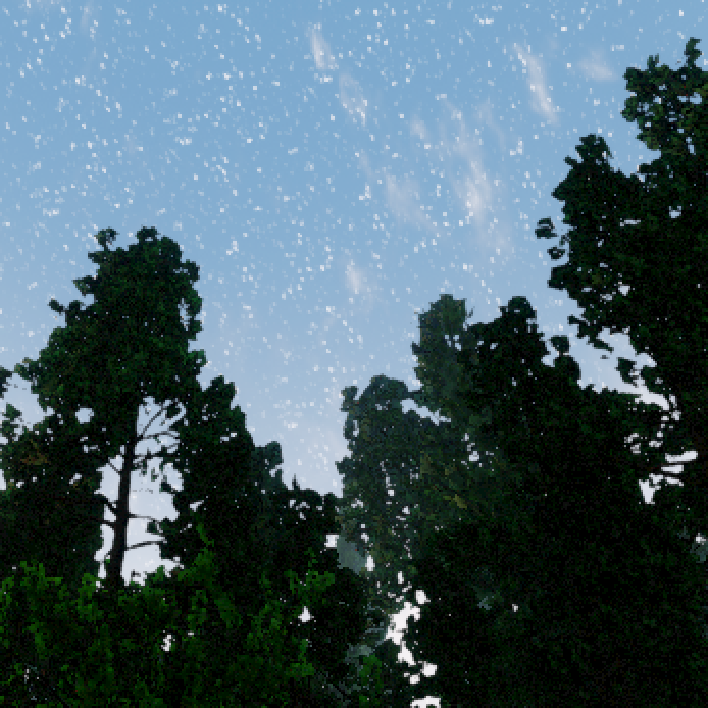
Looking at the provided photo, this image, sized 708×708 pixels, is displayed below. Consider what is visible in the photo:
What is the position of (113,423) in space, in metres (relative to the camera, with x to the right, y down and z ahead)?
(-15.87, 4.57, 41.13)

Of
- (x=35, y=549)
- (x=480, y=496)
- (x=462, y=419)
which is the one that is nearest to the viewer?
(x=35, y=549)

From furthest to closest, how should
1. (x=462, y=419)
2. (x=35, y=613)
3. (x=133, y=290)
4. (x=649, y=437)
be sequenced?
(x=462, y=419), (x=133, y=290), (x=649, y=437), (x=35, y=613)

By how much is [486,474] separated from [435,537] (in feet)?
102

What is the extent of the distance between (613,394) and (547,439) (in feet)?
19.7

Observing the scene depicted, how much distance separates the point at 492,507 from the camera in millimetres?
70850

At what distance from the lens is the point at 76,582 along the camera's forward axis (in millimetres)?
52693

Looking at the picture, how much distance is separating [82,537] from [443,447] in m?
43.7

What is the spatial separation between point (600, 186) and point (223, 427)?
94.1ft

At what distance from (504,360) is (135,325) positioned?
1081 inches

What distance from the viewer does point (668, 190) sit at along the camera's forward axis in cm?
4176

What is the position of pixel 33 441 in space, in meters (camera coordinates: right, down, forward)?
(-20.08, 5.54, 38.50)

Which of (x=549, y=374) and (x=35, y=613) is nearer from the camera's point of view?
(x=35, y=613)

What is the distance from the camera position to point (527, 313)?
153 ft

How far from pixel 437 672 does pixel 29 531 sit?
1286 inches

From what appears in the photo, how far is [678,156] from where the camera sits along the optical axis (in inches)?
1946

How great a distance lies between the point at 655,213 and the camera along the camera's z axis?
38.4 m

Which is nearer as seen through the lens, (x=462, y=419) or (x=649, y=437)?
(x=649, y=437)

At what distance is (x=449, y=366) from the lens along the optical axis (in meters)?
82.2

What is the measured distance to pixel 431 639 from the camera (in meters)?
39.9

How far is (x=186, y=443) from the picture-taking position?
49100 millimetres

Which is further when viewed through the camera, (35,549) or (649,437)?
(35,549)

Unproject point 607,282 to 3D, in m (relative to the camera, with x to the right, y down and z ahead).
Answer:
(12.39, -3.72, 35.50)
